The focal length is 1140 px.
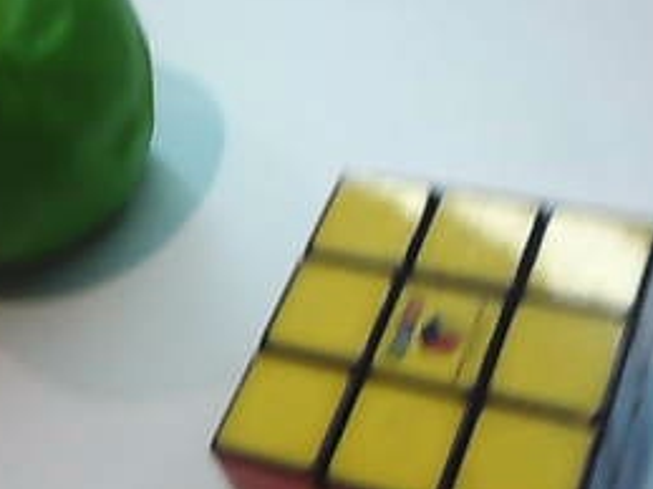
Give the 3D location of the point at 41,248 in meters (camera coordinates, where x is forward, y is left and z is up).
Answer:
(0.271, 0.067, -0.001)

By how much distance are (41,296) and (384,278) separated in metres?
0.125

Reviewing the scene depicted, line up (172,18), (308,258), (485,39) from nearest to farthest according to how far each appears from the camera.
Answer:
(308,258) < (485,39) < (172,18)

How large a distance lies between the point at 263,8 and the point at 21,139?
107 mm

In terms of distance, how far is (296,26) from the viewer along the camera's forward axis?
321 mm

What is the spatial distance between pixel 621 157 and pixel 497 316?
0.336ft

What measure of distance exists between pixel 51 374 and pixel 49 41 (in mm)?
77

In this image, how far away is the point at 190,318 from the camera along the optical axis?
0.878ft

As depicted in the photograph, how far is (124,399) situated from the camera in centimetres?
25.8

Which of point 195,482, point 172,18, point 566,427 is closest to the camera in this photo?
point 566,427

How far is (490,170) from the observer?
273mm

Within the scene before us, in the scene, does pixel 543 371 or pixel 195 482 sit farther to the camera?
pixel 195 482

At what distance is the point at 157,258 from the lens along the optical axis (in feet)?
0.924

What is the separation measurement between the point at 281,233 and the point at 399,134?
1.56 inches

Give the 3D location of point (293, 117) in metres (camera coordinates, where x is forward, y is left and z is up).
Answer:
(0.300, 0.009, 0.033)

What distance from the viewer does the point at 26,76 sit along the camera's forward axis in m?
0.240

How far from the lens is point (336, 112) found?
0.297 metres

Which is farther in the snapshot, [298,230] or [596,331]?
[298,230]

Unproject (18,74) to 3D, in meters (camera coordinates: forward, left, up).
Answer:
(0.239, 0.064, 0.035)

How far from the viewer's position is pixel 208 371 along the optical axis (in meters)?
0.257

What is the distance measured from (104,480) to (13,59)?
0.091 meters

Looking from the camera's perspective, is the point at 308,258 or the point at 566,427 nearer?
the point at 566,427

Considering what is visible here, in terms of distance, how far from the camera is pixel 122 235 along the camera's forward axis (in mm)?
288
